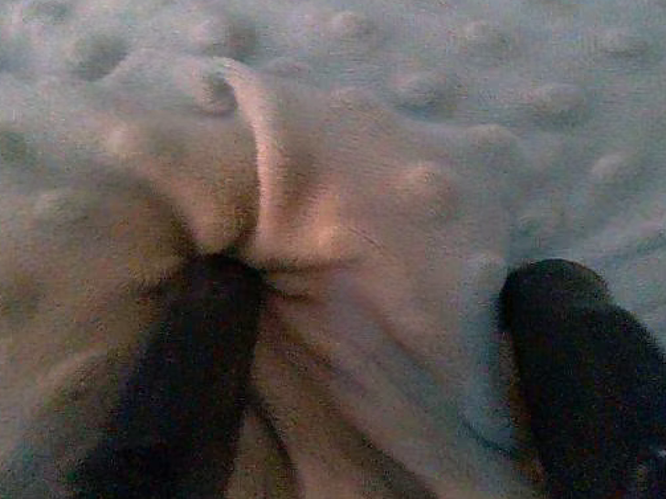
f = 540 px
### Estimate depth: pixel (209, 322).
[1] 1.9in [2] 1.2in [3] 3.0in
3

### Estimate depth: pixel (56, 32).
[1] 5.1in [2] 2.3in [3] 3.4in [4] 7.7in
1

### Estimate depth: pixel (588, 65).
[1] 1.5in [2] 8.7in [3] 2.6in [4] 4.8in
4

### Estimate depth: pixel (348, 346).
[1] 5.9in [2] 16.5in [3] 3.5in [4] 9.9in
3

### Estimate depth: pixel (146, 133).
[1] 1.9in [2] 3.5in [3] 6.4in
2

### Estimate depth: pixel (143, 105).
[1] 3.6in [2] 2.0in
1

